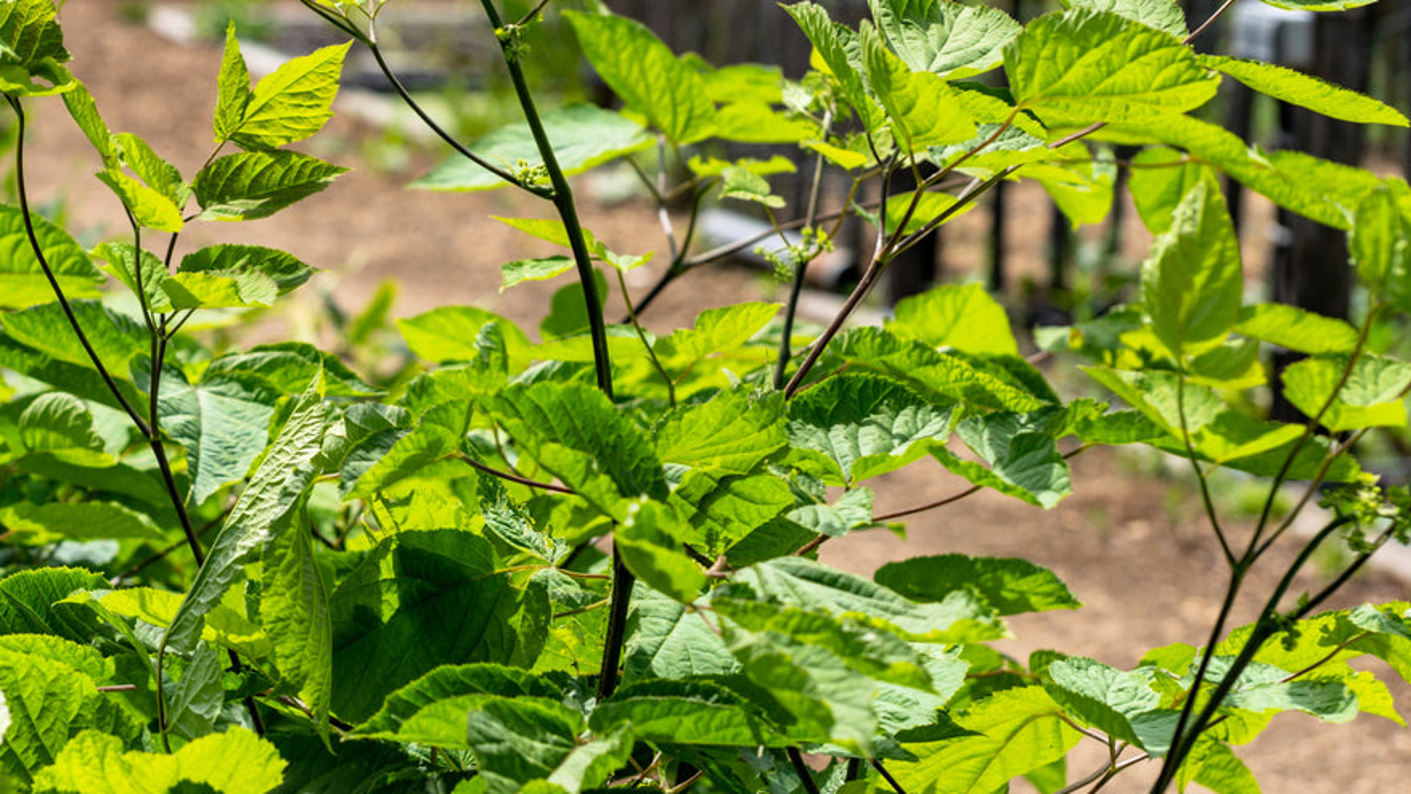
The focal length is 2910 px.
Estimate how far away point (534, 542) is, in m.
1.416
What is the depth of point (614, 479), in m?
1.311
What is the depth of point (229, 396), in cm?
157.2
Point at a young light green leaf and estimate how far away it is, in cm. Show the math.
Pixel: (521, 153)
Endpoints: (413, 182), (654, 132)
Apparent span = √((654 - 413)² + (182 - 132)²) = 246 px
Real span ≈ 14.1 cm
Depth = focal length · real span / apparent span = 2910 · 14.1 / 246 = 166.8 cm
